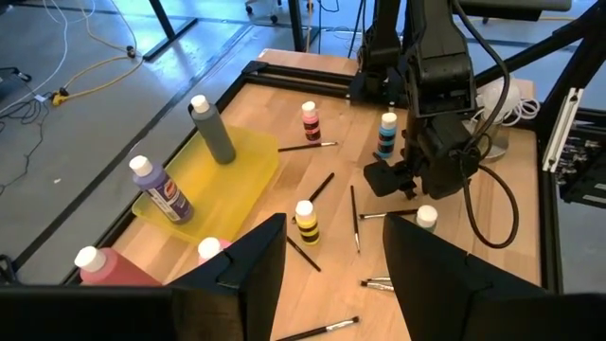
I'm trying to figure out how much farther back the point at (168, 236) is than the point at (435, 23). Any idea? [metres] Roughly is fine. Leave out the unit.
Answer:
0.21
Compute the depth of the point at (132, 253) in camera coordinates. [metres] Roughly is fine. Leave out the unit.
Answer:
0.57
Is the point at (548, 272) nearer the camera than the point at (339, 58) is?
Answer:
Yes.
Could you estimate how far the point at (212, 44) is from the camera? [metres] Roughly is fine. Leave out the unit.
Answer:
2.82
If I'm looking through this camera, how far away is the point at (506, 132)? [metres] Roughly is fine. Leave out the unit.
Answer:
0.63
